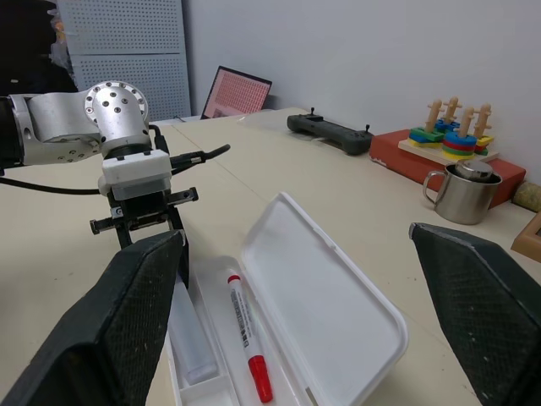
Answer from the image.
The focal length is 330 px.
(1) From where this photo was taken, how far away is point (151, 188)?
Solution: 0.267 m.
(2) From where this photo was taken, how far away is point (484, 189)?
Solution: 0.459 m.
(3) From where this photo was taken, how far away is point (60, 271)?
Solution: 0.358 m.
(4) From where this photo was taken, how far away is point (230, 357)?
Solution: 0.274 m.
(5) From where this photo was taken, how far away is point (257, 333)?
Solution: 0.293 m.
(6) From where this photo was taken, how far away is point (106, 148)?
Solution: 0.296 m.
